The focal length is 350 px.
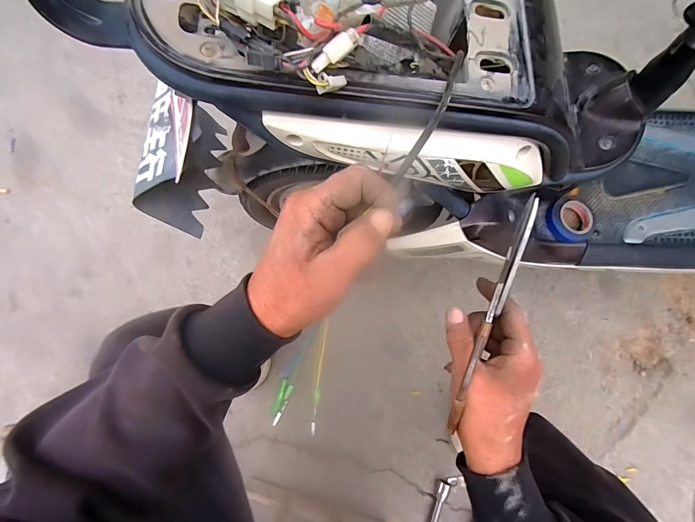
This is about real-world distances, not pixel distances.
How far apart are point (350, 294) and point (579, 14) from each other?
1.042 meters

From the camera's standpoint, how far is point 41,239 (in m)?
0.870

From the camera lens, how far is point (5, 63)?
1.001m

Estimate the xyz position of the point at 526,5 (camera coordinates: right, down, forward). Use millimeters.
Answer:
(159, -227, 309)

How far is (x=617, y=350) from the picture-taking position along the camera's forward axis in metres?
0.754

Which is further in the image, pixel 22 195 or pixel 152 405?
pixel 22 195

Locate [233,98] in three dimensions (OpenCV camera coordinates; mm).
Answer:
(-87, -123, 265)

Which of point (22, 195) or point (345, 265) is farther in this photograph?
point (22, 195)

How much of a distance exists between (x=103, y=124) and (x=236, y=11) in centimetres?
98.7

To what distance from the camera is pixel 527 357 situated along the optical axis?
10.95 inches

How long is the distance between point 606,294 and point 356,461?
0.679m

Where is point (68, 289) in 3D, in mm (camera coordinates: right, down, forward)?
(-681, 69, 847)

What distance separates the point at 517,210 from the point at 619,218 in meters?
0.193

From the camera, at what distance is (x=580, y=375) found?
0.753 m

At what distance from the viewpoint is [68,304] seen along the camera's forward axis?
844mm

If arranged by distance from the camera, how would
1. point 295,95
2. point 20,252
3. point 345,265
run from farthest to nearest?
point 20,252 → point 295,95 → point 345,265

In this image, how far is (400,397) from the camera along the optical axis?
0.784m

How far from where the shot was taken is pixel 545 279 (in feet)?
2.732

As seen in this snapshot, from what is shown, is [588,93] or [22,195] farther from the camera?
[22,195]

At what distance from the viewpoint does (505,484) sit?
26.0 cm

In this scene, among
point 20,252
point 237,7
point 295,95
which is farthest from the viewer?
point 20,252

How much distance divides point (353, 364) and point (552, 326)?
0.463 m

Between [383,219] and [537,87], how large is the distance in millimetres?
200
